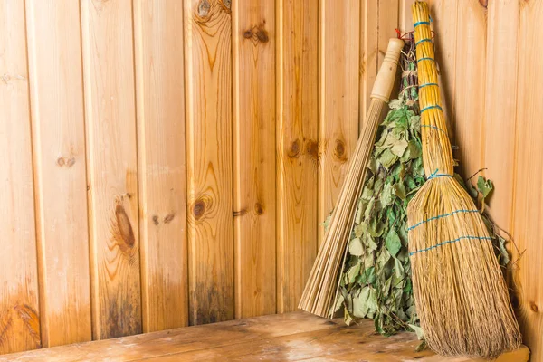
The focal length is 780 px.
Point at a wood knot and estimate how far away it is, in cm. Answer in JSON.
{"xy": [124, 226], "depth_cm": 139.9}
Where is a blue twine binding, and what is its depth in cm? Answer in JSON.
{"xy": [449, 242], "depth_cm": 137.3}
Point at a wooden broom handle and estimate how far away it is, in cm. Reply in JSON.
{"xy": [387, 71], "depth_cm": 153.1}
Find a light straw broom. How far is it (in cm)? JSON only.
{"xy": [347, 196], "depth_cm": 150.5}
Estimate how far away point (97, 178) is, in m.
1.378
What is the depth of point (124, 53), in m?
1.380
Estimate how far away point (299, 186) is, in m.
1.528
